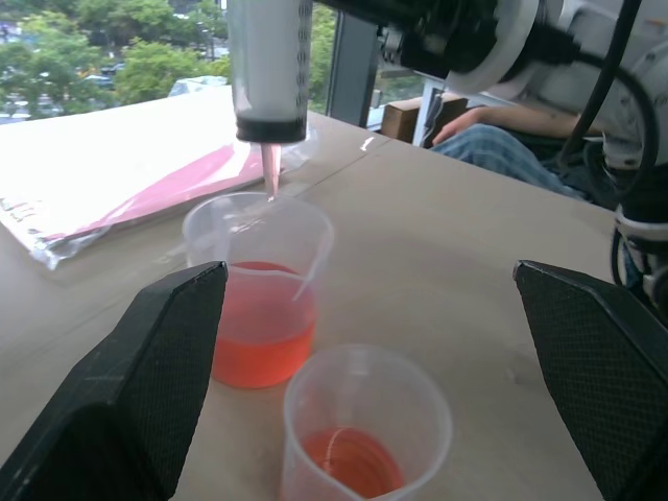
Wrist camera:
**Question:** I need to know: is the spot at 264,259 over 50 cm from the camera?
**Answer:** no

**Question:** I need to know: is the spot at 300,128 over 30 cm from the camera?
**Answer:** no

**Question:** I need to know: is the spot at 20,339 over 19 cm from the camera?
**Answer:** yes

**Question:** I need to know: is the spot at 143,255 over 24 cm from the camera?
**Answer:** yes

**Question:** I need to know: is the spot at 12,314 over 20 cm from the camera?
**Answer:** yes

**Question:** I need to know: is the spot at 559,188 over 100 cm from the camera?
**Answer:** no

